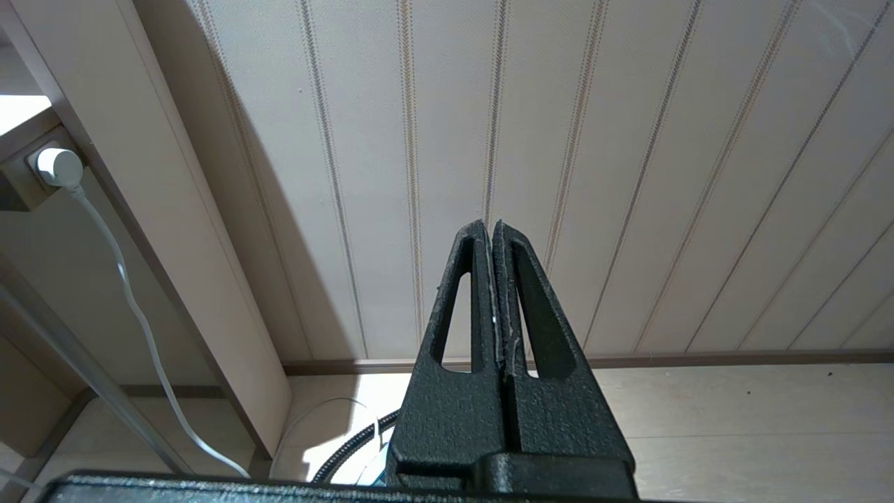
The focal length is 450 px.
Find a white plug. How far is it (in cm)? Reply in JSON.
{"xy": [60, 166], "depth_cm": 39.4}
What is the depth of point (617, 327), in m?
0.89
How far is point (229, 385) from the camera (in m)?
0.70
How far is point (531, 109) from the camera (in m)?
0.59
